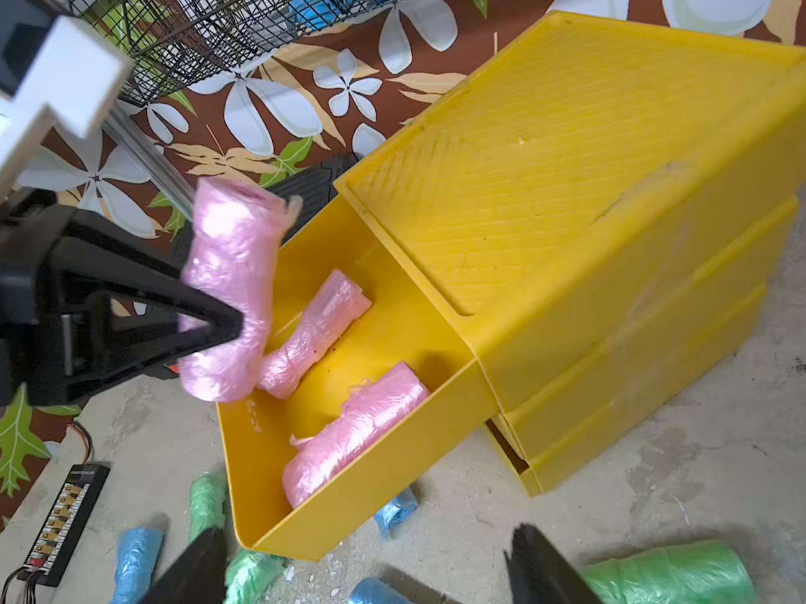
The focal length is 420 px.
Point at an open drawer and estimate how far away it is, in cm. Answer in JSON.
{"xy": [353, 507], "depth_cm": 22.2}
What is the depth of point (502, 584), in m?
0.32
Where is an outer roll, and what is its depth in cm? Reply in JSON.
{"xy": [353, 430], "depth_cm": 23.8}
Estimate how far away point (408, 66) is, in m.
0.52
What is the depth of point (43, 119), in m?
0.14
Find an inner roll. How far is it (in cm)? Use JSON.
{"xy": [313, 334], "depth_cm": 30.6}
